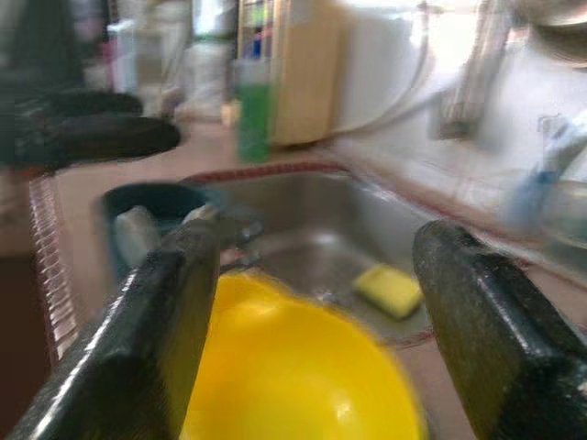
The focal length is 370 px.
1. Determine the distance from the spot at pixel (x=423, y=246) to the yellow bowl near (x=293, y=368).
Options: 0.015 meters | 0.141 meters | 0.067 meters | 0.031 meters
0.141 meters
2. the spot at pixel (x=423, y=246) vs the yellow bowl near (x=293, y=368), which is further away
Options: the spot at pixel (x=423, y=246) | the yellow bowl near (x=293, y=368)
the yellow bowl near (x=293, y=368)
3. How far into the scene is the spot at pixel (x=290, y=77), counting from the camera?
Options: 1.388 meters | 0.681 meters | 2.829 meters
0.681 meters
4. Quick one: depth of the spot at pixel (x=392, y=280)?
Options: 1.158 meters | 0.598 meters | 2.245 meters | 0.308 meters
0.598 meters
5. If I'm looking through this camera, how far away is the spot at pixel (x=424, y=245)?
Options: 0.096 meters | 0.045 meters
0.096 meters
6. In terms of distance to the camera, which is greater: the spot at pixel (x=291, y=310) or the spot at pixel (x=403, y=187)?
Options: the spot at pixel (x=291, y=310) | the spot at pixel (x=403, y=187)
the spot at pixel (x=403, y=187)
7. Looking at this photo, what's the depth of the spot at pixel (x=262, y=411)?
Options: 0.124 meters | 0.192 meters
0.192 meters
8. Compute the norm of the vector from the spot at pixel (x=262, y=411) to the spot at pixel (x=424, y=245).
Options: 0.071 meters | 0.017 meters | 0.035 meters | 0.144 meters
0.144 meters
